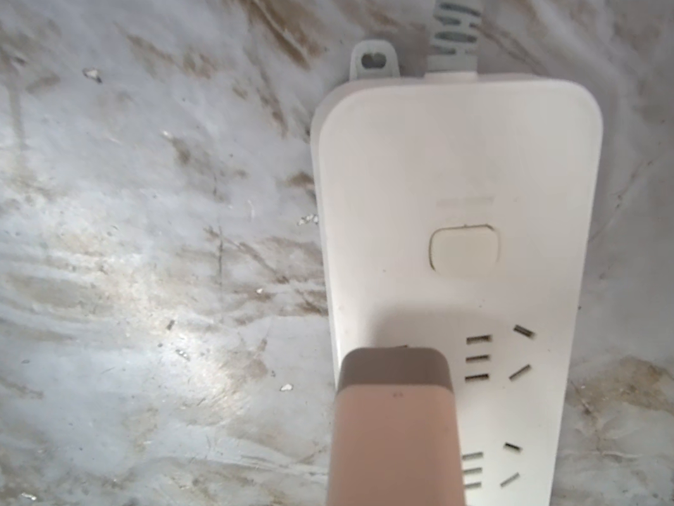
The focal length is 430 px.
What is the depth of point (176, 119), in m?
0.116
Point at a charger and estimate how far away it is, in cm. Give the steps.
Pixel: (393, 439)
Opposite edges: (328, 491), (461, 490)
Apparent size = √((461 − 328)² + (491 − 490)²) = 133 px
True size ≈ 2.3 cm
Distance from the camera = focal length × true size / apparent size = 430 × 2.3 / 133 = 7.4 cm
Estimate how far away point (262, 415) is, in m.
0.157
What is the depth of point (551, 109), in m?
0.104
